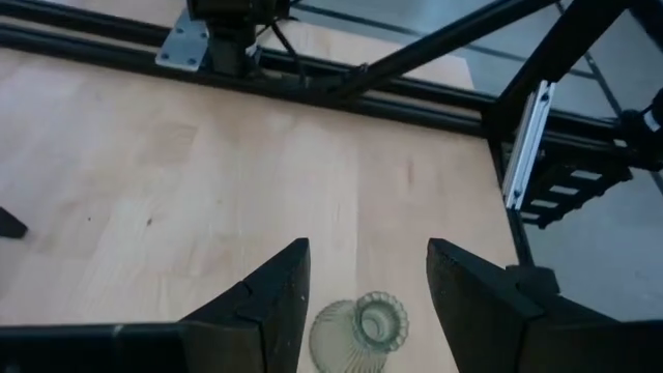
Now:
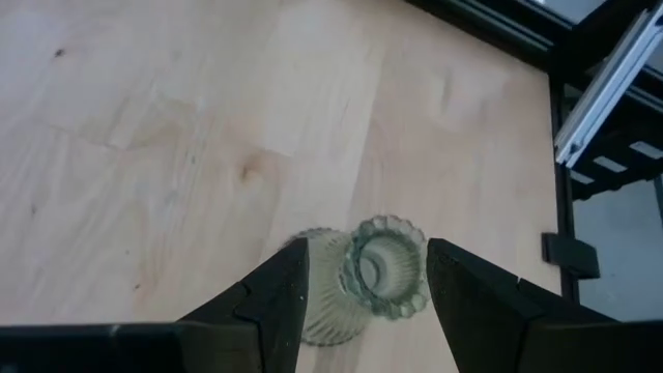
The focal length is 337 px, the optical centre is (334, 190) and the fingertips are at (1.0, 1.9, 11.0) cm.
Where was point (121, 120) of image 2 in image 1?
[194, 257]
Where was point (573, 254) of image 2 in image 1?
[536, 278]
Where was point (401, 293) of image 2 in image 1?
[390, 337]
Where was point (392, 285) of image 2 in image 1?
[386, 333]
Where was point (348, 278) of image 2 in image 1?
[357, 335]
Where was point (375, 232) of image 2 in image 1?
[373, 301]
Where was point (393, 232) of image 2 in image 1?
[384, 302]
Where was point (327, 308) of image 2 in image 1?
[354, 358]
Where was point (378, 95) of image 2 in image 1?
[359, 193]
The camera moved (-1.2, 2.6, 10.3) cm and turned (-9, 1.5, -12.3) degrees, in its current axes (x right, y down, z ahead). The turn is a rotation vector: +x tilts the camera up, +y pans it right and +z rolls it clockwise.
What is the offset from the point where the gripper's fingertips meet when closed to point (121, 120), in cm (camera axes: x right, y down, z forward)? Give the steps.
Match in image 1: (194, 257)
Lens distortion: small
Without the rotation = (194, 257) rotated by (9, -1.5, 12.3) degrees = (180, 172)
Parallax in x = 180 − 121 = 59 px
Pixels from centre = 180 − 334 = -154 px
Depth = (focal length × move right − pixels from centre × move ahead) ÷ parallax = (337 × (-1.2) − (-154) × 10.3) ÷ 59 = (-404.4 − (-1586.2)) ÷ 59 = 1181.8 ÷ 59 = 20.0 cm
Right of the camera = (x − centre x) × depth ÷ focal length = (121 − 334) × 20.0 ÷ 337 = -12.6 cm
Down from the camera = (y − centre y) × depth ÷ focal length = (120 − 190) × 20.0 ÷ 337 = -4.2 cm
Offset = (right, down, depth) − fingertips = (-12.6, -4.2, 20.0) − (1.0, 1.9, 11.0) = (-13.6, -6.1, 9.0) cm
If I closed now, would that point be between the fingertips? no
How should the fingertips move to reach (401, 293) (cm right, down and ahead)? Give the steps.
Match in image 1: (390, 337)
Lens distortion: small
Without the rotation = (390, 337) rotated by (9, -1.5, 12.3) degrees = (353, 285)
Parallax in x = 353 − 401 = -48 px
Pixels from centre = 353 − 334 = 19 px
Depth = (focal length × move right − pixels from centre × move ahead) ÷ parallax = (337 × (-1.2) − 19 × 10.3) ÷ (-48) = (-404.4 − 195.7) ÷ (-48) = -600.1 ÷ (-48) = 12.5 cm
Right of the camera = (x − centre x) × depth ÷ focal length = (401 − 334) × 12.5 ÷ 337 = 2.5 cm
Down from the camera = (y − centre y) × depth ÷ focal length = (293 − 190) × 12.5 ÷ 337 = 3.8 cm
Offset = (right, down, depth) − fingertips = (2.5, 3.8, 12.5) − (1.0, 1.9, 11.0) = (1.5, 1.9, 1.5) cm
If I closed now, would that point be between the fingertips? no
